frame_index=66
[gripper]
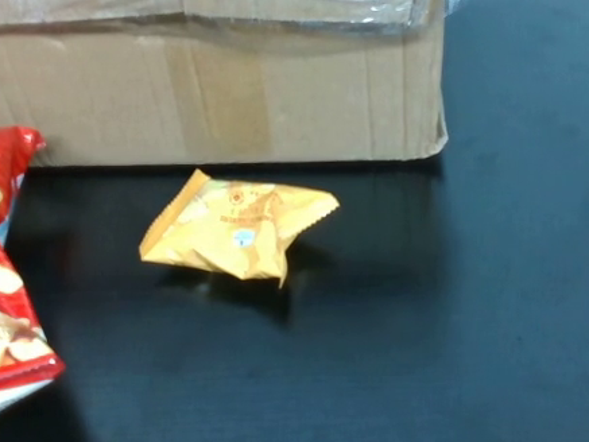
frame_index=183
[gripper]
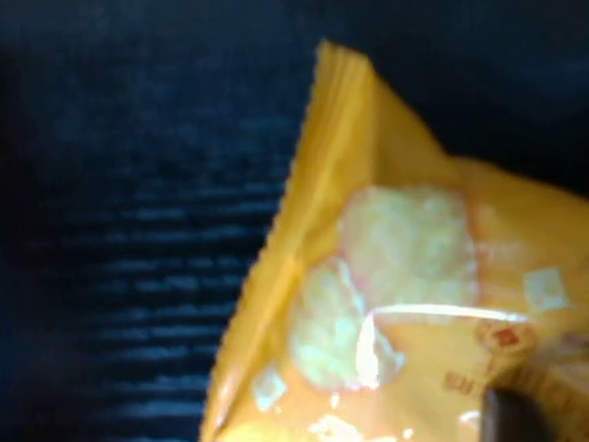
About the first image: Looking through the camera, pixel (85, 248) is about 453 mm away.
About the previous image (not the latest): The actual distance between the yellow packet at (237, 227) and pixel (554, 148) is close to 203 mm.
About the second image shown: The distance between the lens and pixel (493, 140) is 153 mm.
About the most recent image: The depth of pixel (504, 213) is 123 mm.
